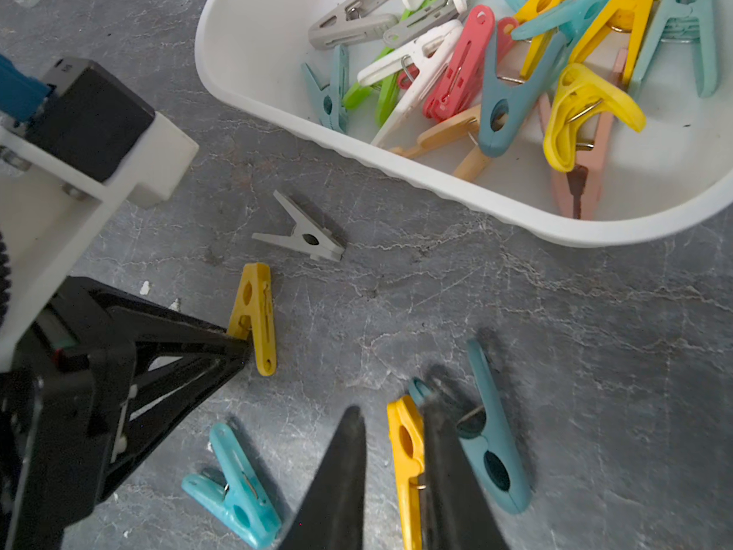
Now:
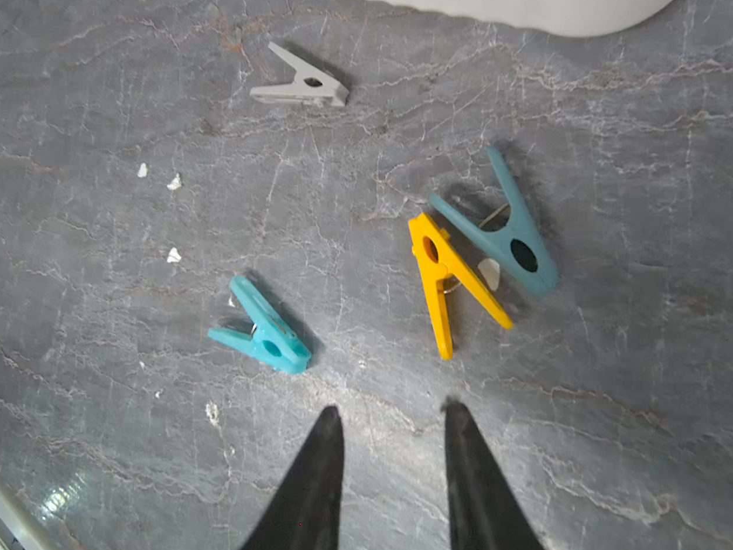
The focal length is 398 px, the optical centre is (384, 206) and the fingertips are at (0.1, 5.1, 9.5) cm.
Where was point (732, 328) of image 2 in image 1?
out of view
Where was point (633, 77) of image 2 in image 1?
[615, 288]
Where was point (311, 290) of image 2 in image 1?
[288, 451]
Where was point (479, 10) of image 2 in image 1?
[468, 206]
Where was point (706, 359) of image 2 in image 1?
out of view
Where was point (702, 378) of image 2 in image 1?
out of view
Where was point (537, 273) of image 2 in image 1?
[508, 492]
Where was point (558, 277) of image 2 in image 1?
[530, 497]
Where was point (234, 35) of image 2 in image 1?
[245, 170]
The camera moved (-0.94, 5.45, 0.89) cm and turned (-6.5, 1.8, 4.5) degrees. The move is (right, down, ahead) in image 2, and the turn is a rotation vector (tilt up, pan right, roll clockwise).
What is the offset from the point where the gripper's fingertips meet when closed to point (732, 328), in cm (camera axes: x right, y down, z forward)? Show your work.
Same point in image 1: out of view, so can't triangulate
Depth ≈ 13.7 cm
Right of the camera ≈ 12.0 cm
Down from the camera ≈ 4.0 cm
Offset = (right, down, depth) − fingertips = (12.0, 4.0, 13.7) − (0.1, 5.1, 9.5) = (11.9, -1.1, 4.2) cm
Between the fingers? no
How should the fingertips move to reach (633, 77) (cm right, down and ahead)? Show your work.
Same point in image 1: (615, 288)
Lens distortion: small, but non-square pixels can throw off triangulation
Depth ≈ 16.1 cm
Right of the camera ≈ 10.1 cm
Down from the camera ≈ -4.9 cm
Offset = (right, down, depth) − fingertips = (10.1, -4.9, 16.1) − (0.1, 5.1, 9.5) = (10.0, -10.0, 6.6) cm
Between the fingers? no
